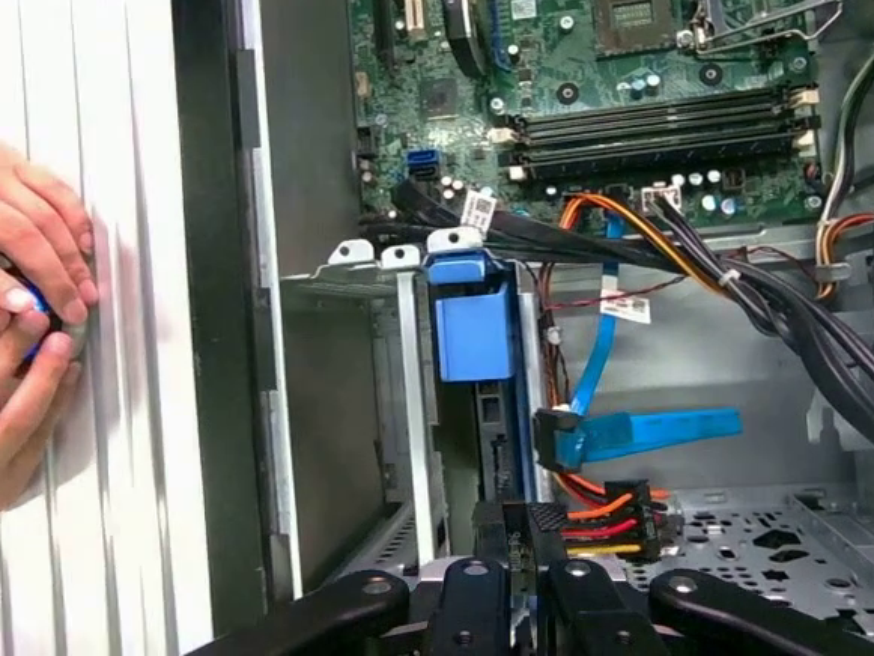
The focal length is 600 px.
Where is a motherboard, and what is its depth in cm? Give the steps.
Location: (536, 68)
Edges: (355, 80), (816, 80)
Size in the image = 816 − 355 = 461 px
Real size ≈ 24.6 cm
Depth = focal length × real size ÷ size in the image = 600 × 24.6 ÷ 461 = 32.0 cm
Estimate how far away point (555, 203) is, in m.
0.321
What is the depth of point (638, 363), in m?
0.331
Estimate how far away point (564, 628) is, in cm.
9.9
